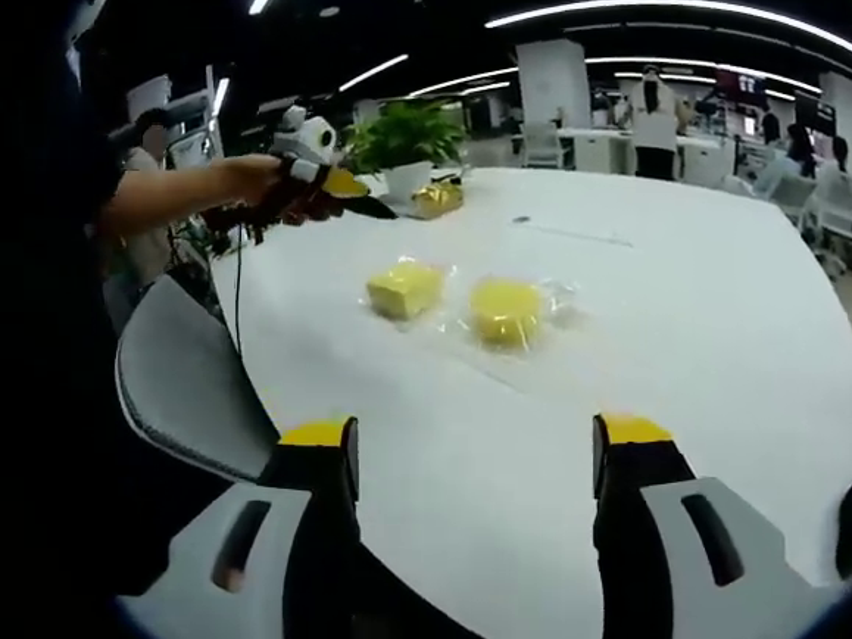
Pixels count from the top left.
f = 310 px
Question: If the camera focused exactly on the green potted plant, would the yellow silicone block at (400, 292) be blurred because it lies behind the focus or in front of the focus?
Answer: In front of the focus

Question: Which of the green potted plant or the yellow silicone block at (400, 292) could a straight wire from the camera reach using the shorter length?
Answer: The yellow silicone block

